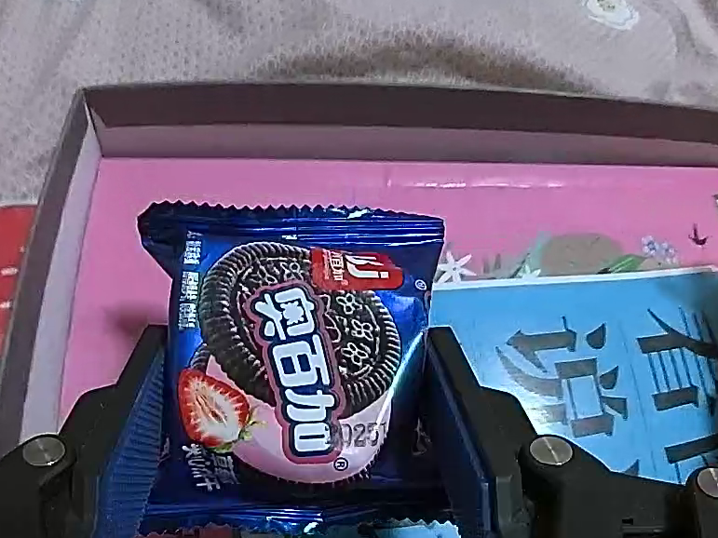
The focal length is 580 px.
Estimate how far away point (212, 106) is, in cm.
17.9
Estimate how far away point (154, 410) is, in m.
0.097
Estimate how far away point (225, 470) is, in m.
0.096
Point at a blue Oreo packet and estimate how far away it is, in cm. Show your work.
Location: (294, 311)
Edge pixels: (164, 368), (422, 366)
Size in the image = sqrt((422 - 164)^2 + (368 - 366)^2) = 258 px
Physical size ≈ 5.0 cm
Distance from the camera = focal length * physical size / size in the image = 580 * 5.0 / 258 = 11.2 cm
